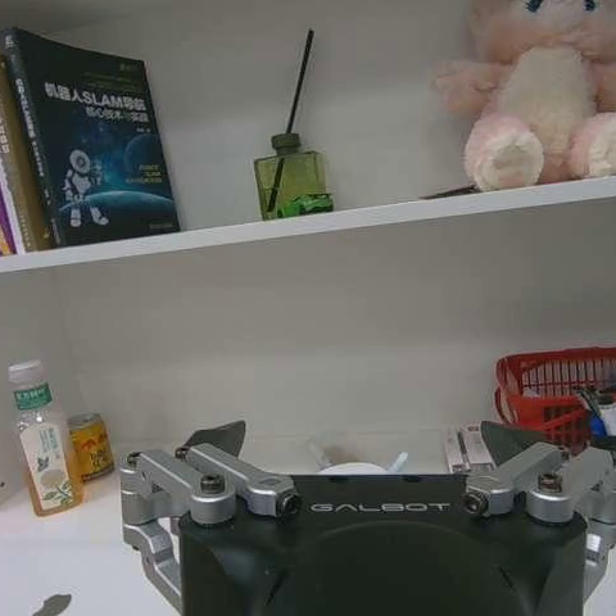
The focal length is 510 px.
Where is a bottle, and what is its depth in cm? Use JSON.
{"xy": [49, 458], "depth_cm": 65.5}
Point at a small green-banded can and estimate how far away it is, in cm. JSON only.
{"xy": [89, 435], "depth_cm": 73.6}
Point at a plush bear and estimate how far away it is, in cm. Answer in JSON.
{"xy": [560, 102], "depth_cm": 53.8}
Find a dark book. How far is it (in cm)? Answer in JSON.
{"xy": [84, 102], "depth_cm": 65.4}
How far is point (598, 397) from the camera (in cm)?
45.6
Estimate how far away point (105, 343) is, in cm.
85.8
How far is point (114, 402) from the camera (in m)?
0.879
